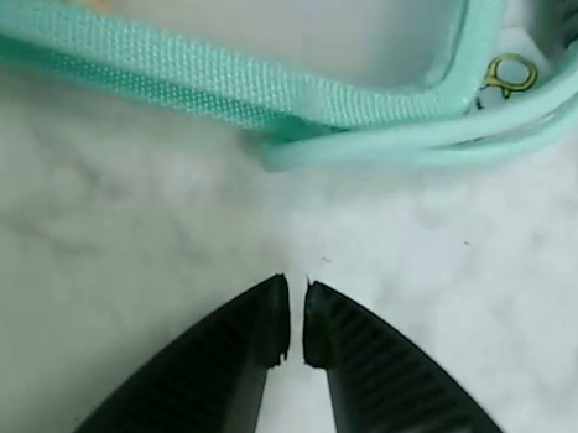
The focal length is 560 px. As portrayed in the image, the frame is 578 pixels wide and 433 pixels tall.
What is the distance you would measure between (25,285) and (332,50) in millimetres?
99

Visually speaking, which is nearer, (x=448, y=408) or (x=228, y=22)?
(x=448, y=408)

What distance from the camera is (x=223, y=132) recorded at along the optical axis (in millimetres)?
150

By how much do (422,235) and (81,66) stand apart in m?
0.10

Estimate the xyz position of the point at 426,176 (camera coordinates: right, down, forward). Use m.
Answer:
(0.038, -0.011, 0.152)

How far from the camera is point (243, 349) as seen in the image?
0.364 ft

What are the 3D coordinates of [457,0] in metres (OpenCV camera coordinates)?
(0.047, -0.060, 0.153)

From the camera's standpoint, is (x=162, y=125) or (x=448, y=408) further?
(x=162, y=125)

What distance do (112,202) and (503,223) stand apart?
105mm

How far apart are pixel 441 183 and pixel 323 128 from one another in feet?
0.12

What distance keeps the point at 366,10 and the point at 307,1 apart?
0.055 ft

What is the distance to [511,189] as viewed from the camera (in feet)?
0.50

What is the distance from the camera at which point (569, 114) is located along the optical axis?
0.488 ft

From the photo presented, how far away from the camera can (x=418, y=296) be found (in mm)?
150

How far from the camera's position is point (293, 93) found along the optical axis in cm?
13.2

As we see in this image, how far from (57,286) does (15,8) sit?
65 millimetres

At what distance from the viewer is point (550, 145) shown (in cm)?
15.5

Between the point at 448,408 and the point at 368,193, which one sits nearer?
the point at 448,408

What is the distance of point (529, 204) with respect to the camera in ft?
0.51

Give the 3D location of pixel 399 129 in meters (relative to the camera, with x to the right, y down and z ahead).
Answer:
(0.027, -0.021, 0.135)

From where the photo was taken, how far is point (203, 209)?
147mm
